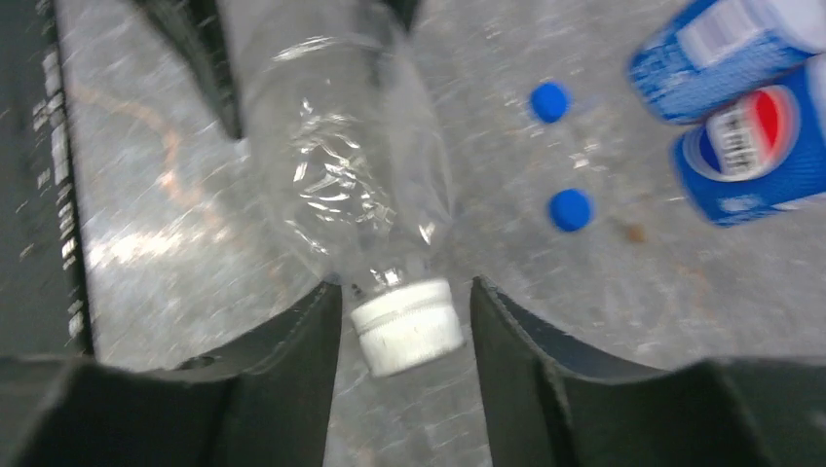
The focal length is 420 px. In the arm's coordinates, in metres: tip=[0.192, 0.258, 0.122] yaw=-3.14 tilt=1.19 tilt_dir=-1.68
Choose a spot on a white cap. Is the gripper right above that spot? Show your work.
White cap: pixel (405, 323)
Where the gripper would land: (357, 313)
Error right in the picture ≈ -0.006 m (measured in the arm's xy plane; from this camera angle, the point appears right of the landing spot)
Error up in the picture ≈ -0.017 m
Picture right, in the arm's axes = (cos(yaw), sin(yaw)) = (cos(-3.14), sin(-3.14)) = (-1.000, -0.002)
Picture up, in the arm's axes = (-sin(yaw), cos(yaw)) = (0.002, -1.000)
Move = error right × picture right + error up × picture up = -0.006 × (-1.000, -0.002) + (-0.017) × (0.002, -1.000) = (0.006, 0.017) m
New position = tip + move = (0.192, 0.258) + (0.006, 0.017) = (0.198, 0.275) m
Distance to move = √(0.006² + 0.017²) = 0.018 m
Lined up (within 0.02 m)? 0.018 < 0.02, so yes
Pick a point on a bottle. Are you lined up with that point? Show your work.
Bottle: pixel (362, 213)
Where the gripper would land: (357, 313)
Error right in the picture ≈ -0.020 m
Error up in the picture ≈ 0.015 m
Picture right, in the arm's axes = (cos(yaw), sin(yaw)) = (cos(-3.14), sin(-3.14)) = (-1.000, -0.002)
Picture up, in the arm's axes = (-sin(yaw), cos(yaw)) = (0.002, -1.000)
Move = error right × picture right + error up × picture up = -0.020 × (-1.000, -0.002) + 0.015 × (0.002, -1.000) = (0.020, -0.015) m
New position = tip + move = (0.192, 0.258) + (0.020, -0.015) = (0.212, 0.243) m
Distance to move = √(0.020² + (-0.015)²) = 0.025 m
Lined up (within 0.02 m)? 0.025 ≥ 0.02, so no
